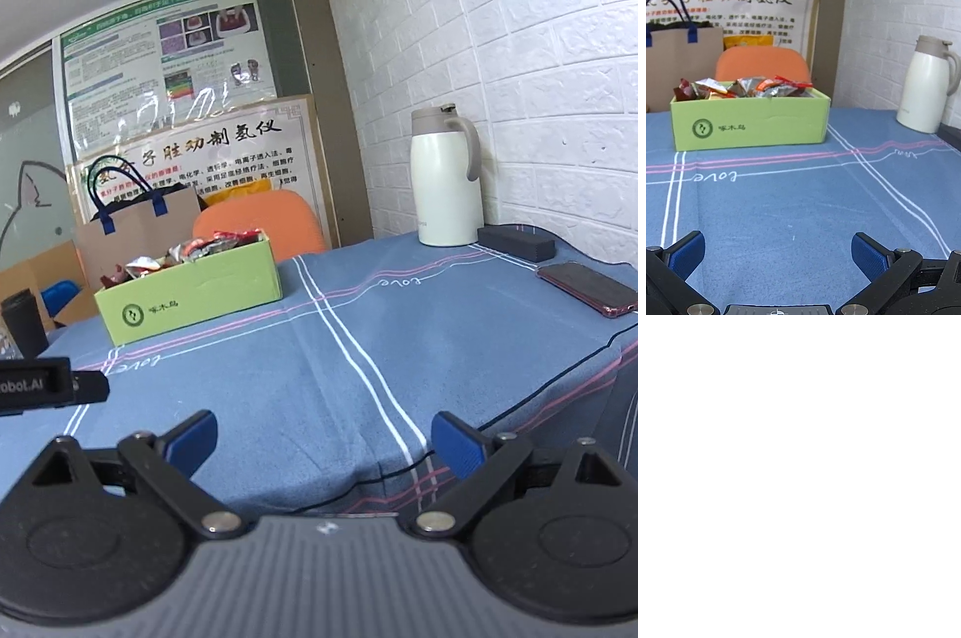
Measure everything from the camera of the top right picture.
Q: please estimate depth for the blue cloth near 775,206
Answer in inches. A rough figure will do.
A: Roughly 13 inches.
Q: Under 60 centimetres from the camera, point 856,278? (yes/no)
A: yes
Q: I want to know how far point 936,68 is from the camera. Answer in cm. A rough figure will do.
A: I'd say 59 centimetres.
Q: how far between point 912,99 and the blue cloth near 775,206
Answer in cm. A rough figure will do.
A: approx 51 centimetres
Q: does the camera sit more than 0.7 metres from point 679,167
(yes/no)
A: no
